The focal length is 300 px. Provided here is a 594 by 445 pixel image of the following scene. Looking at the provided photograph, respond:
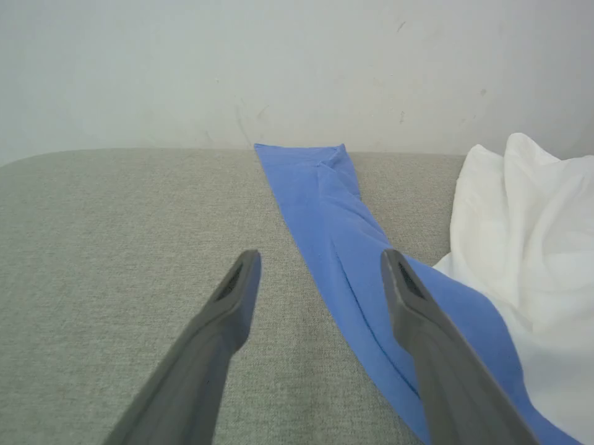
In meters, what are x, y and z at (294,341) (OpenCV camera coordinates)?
(-0.001, 0.064, 0.167)

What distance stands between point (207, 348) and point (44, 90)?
599 millimetres

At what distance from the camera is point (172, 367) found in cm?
6.6

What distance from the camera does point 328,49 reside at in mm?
432

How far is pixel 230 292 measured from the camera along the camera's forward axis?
0.286 ft

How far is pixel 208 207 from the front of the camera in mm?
268

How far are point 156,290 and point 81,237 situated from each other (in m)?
0.09

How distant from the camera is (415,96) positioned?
46.8cm

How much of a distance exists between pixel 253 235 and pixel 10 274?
0.16 m

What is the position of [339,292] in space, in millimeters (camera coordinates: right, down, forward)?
(25, 41, 182)

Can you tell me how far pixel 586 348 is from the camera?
15.2 cm

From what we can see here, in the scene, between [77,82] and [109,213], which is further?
[77,82]

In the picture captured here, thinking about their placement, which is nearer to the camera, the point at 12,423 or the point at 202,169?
the point at 12,423

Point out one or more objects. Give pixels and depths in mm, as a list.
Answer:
- pale wall (334,68): 449 mm

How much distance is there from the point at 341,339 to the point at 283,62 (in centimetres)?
41.4

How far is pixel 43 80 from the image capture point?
1.560ft

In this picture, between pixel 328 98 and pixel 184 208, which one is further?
pixel 328 98

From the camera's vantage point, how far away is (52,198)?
0.29 metres
